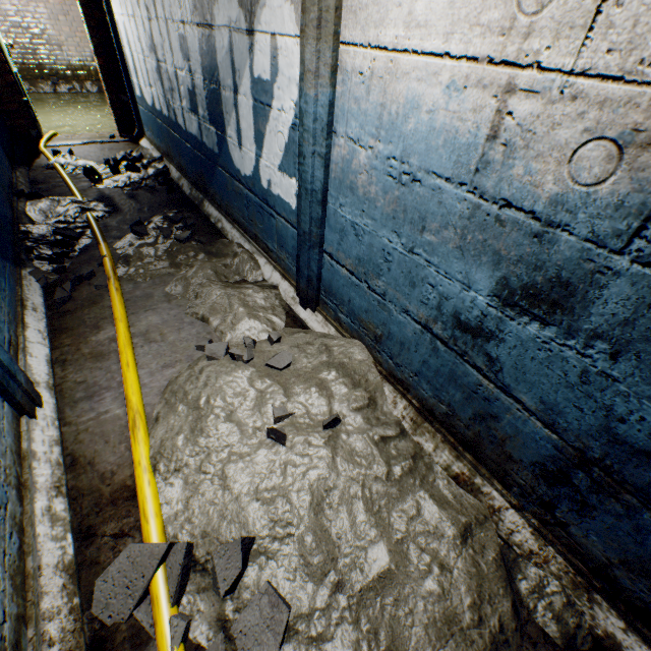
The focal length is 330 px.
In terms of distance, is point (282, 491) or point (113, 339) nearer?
point (282, 491)

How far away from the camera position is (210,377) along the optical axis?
185 cm

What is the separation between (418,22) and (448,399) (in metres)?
1.47

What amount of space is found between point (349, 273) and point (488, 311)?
852 millimetres

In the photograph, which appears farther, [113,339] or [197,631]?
[113,339]

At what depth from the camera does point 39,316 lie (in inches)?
86.0

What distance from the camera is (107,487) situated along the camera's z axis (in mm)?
1499

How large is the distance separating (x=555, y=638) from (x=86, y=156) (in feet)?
22.3

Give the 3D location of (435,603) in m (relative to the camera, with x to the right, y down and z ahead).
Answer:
(0.41, 1.02, 1.20)

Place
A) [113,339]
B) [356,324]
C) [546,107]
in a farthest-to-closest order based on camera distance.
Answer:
[113,339]
[356,324]
[546,107]

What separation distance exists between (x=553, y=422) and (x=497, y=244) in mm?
664

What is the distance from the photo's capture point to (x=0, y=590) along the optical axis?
97 cm

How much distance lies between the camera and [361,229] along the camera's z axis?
5.47ft

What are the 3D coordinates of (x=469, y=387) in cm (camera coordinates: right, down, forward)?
(63, 27, 143)

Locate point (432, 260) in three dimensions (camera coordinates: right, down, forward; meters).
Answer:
(0.45, -0.27, 1.36)

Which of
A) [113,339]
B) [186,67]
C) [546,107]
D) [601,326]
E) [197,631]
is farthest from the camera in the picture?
[186,67]

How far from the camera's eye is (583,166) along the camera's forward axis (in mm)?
854

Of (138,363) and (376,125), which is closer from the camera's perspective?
(376,125)

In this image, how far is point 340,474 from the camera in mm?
1461

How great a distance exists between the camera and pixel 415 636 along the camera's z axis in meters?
1.13

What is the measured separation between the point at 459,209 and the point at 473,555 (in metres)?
1.37

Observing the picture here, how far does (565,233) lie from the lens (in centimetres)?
94

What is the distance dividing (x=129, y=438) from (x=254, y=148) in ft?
6.65
